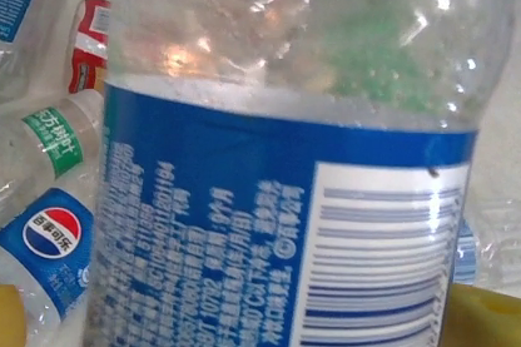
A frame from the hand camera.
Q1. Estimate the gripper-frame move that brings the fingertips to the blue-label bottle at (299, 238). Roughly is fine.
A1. Right by 1 cm; up by 3 cm; back by 2 cm.

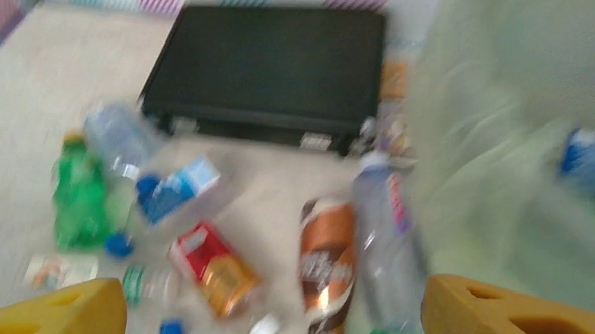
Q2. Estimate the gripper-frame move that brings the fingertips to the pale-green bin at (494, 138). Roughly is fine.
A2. Right by 9 cm; up by 1 cm; forward by 7 cm.

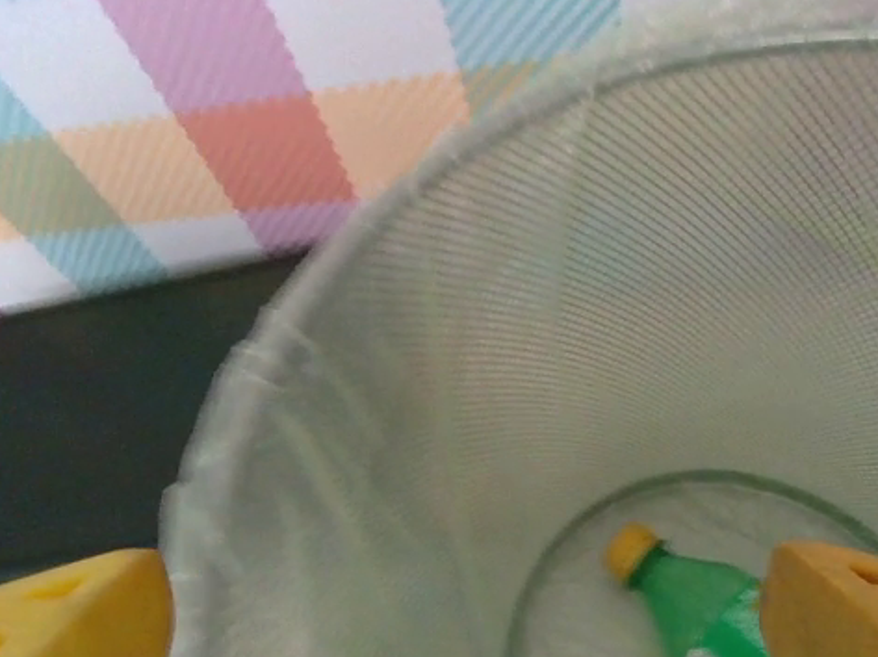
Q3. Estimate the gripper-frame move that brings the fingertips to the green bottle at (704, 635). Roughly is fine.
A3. Right by 11 cm; down by 20 cm; forward by 16 cm.

